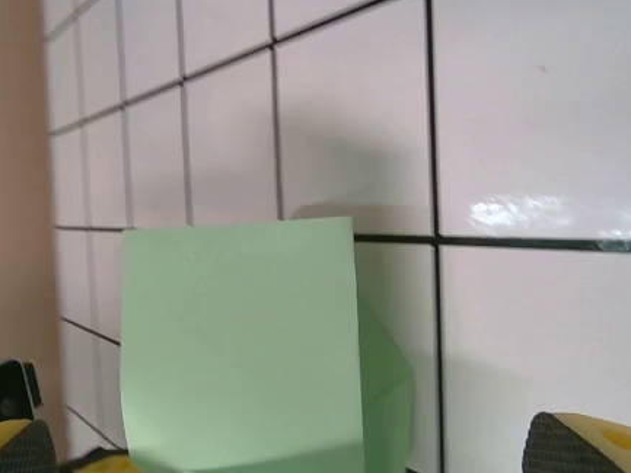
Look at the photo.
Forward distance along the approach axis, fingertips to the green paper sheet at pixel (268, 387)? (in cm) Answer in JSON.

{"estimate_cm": 9.5}

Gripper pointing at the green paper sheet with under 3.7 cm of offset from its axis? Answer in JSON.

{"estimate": false}

